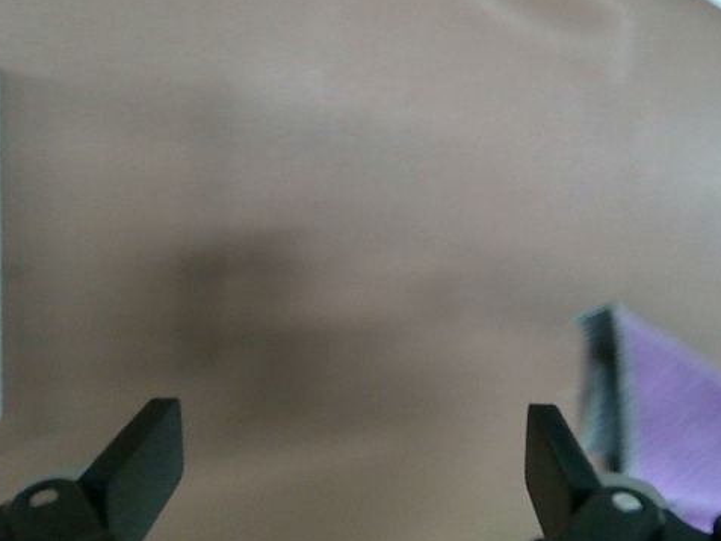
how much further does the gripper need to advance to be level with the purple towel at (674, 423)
77 millimetres.
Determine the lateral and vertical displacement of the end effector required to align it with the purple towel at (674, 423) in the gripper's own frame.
Right 129 millimetres and down 32 millimetres.
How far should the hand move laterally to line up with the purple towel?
Right 129 millimetres.
